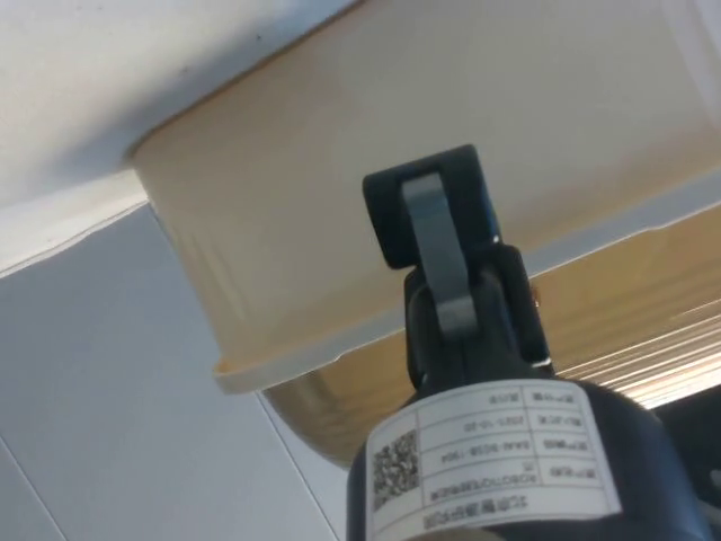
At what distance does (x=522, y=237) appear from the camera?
28.7 cm

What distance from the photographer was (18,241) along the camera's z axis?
471mm

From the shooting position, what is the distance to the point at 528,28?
272mm

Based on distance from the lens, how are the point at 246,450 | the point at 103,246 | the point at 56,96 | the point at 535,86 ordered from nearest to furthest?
1. the point at 56,96
2. the point at 535,86
3. the point at 103,246
4. the point at 246,450

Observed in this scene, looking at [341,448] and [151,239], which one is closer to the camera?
[341,448]

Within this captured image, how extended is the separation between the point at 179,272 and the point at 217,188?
99.0 cm

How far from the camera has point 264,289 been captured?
338 mm

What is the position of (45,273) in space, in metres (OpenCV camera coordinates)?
(-0.562, -0.017, 1.224)

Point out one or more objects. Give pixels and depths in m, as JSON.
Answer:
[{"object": "ribbed lid", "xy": [643, 344], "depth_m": 0.326}]

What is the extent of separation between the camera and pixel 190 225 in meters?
0.350

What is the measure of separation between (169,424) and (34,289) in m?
0.346

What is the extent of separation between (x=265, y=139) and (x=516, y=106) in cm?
11.4

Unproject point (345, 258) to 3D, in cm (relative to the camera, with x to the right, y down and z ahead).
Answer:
(-0.8, -1.1, 31.6)

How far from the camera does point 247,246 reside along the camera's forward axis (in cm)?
33.6

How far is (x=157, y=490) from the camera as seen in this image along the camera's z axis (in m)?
1.314

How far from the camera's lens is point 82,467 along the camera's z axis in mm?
1273

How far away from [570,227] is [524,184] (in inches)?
1.01

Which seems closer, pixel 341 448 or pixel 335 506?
pixel 341 448
